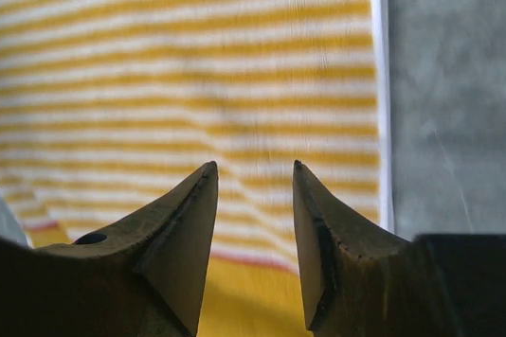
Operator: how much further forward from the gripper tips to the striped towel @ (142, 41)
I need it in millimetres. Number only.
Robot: 123
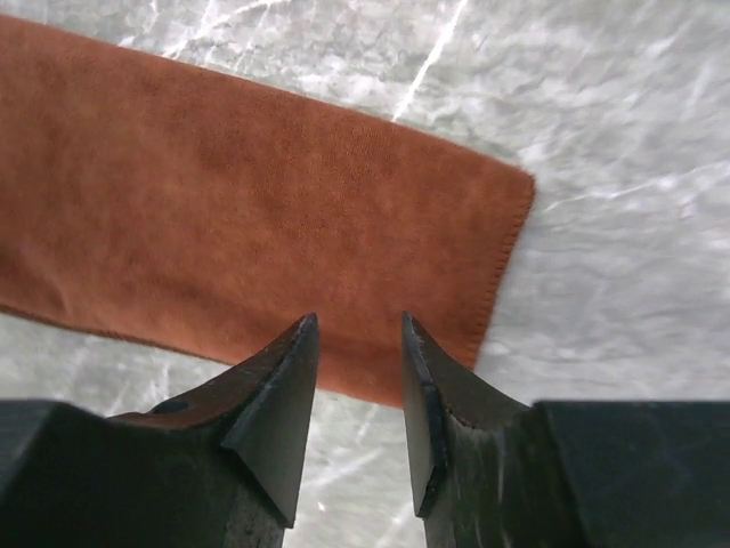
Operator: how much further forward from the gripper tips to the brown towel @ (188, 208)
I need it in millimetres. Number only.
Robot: 87
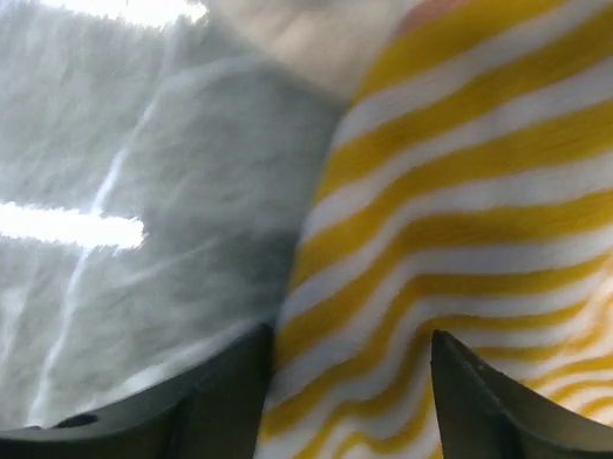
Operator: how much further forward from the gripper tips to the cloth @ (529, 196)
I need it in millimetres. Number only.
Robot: 24
